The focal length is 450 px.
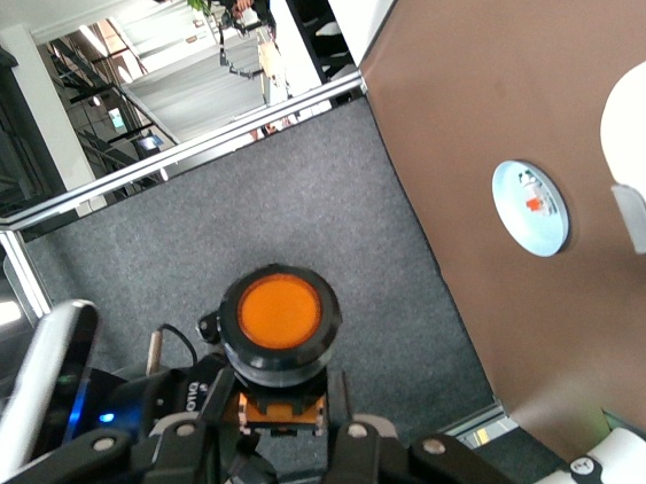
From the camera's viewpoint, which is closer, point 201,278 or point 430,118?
point 430,118

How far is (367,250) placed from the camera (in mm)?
1464

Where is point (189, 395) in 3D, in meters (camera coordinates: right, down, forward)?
(-0.078, 0.090, 0.260)

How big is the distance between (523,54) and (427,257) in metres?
0.883

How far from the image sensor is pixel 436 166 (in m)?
1.134

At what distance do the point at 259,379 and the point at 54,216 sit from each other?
1439mm

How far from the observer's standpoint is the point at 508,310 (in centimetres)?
108.7

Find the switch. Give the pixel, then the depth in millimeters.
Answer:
(278, 317), 127 millimeters

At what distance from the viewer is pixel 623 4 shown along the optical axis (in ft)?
1.581

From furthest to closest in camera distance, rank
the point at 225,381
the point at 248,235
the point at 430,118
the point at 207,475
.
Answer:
the point at 248,235
the point at 430,118
the point at 225,381
the point at 207,475

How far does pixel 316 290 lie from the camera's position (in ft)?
0.436

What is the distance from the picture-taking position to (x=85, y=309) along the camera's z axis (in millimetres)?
245

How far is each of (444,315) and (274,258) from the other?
0.598 metres

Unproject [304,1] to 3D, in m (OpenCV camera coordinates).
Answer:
(-0.095, -1.242, 2.262)

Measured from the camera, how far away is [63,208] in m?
1.307

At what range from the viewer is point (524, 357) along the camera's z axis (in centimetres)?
111.7

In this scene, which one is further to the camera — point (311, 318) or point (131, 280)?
point (131, 280)

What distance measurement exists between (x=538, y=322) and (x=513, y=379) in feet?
1.176
